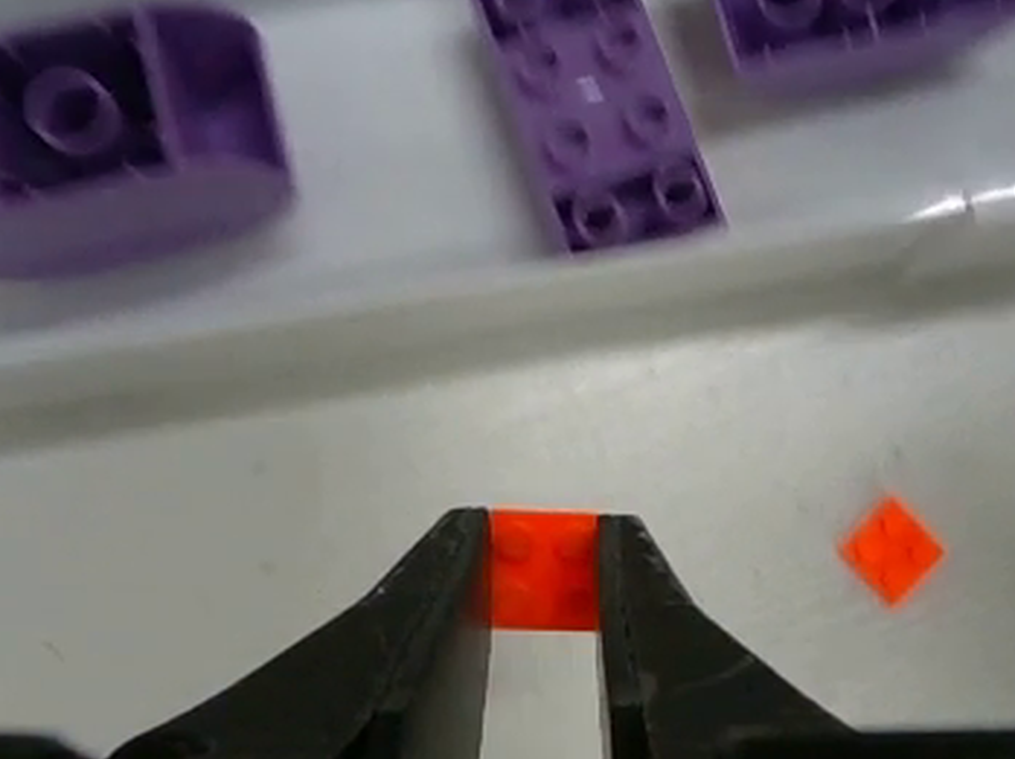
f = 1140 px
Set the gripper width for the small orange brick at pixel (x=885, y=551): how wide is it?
1.8 cm.

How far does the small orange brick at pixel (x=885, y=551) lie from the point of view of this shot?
23.9 cm.

